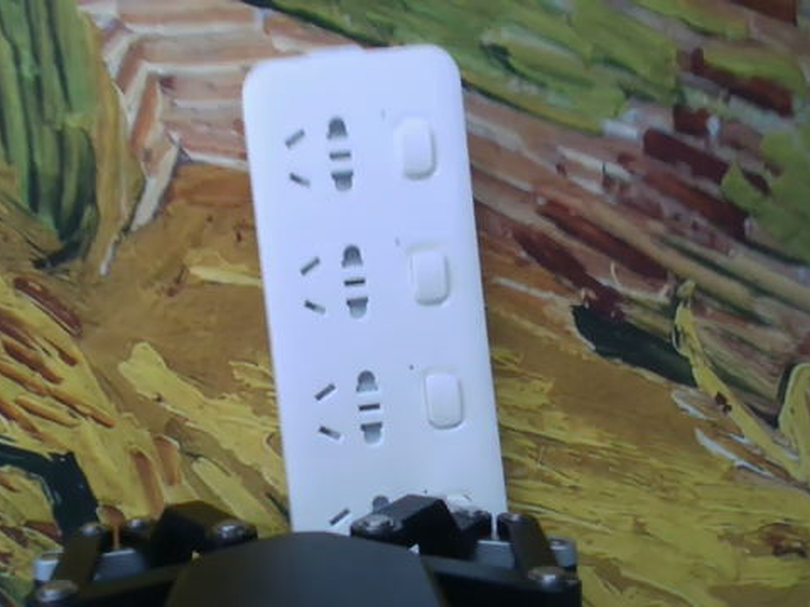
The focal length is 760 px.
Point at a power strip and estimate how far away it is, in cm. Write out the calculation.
Pixel: (355, 118)
Opposite edges: (266, 298), (480, 275)
Apparent span = √((480 − 266)² + (298 − 275)²) = 215 px
Actual span ≈ 7.1 cm
Depth = focal length × actual span / apparent span = 760 × 7.1 / 215 = 25.1 cm
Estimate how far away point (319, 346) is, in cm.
24.8
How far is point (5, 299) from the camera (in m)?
0.267
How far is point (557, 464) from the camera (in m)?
0.284
